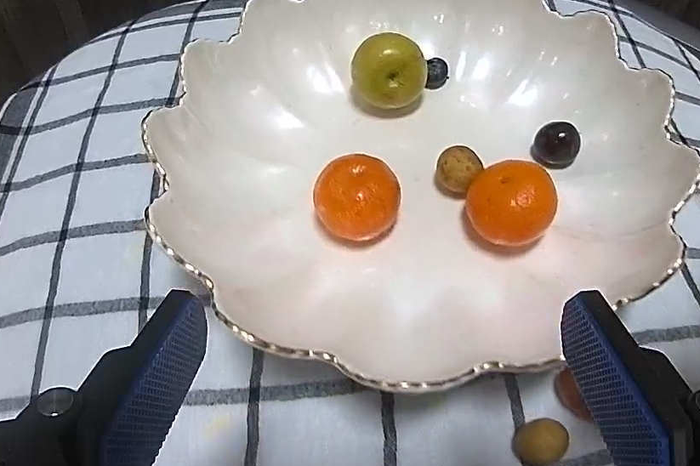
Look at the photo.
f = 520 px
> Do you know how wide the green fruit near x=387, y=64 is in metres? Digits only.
0.047
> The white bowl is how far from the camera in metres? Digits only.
0.248
